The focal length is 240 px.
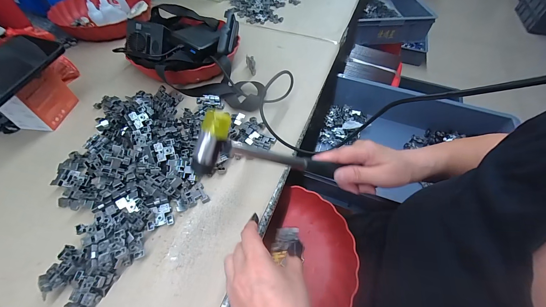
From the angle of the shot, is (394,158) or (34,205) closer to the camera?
(394,158)

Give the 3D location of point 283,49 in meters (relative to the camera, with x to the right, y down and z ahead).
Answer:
(0.028, -0.276, 0.628)

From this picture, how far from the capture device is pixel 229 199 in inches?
13.84

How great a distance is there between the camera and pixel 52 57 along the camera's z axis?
39.4cm

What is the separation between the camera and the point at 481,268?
169mm

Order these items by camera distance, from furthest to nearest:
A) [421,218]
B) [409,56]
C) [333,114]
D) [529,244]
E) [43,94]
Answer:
1. [409,56]
2. [333,114]
3. [43,94]
4. [421,218]
5. [529,244]

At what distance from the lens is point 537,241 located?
0.148m

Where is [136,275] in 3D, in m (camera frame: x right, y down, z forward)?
(-0.166, 0.149, 0.288)

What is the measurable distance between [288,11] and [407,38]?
0.721 meters

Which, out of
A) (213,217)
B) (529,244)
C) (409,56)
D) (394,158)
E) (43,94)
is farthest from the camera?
(409,56)

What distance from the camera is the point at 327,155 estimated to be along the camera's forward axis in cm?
28.7

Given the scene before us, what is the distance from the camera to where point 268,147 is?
15.79 inches

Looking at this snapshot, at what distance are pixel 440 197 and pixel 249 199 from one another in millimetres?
235

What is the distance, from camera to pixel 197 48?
0.476m

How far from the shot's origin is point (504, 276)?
15.4 cm

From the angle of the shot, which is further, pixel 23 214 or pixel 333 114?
pixel 333 114

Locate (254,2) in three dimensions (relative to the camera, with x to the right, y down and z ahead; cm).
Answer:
(-5.9, -49.1, 76.6)

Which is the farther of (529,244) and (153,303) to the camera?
(153,303)

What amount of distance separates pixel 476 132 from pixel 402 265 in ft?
2.459

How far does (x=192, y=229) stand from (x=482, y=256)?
0.304m

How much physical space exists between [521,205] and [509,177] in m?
0.028

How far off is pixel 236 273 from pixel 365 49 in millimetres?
1157

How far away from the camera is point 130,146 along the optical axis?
1.334ft
